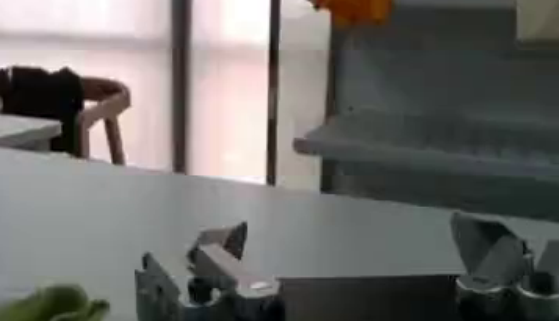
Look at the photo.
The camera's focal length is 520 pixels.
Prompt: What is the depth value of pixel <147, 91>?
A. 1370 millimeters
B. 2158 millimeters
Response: B. 2158 millimeters

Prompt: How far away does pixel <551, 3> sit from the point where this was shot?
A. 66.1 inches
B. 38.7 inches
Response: B. 38.7 inches

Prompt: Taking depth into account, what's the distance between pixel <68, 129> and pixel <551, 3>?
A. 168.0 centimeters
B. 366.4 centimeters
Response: A. 168.0 centimeters

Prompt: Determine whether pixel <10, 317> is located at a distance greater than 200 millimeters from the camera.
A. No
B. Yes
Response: B. Yes

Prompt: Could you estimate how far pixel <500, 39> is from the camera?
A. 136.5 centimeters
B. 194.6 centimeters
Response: A. 136.5 centimeters

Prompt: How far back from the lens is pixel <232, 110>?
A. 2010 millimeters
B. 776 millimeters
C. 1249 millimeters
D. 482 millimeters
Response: A. 2010 millimeters

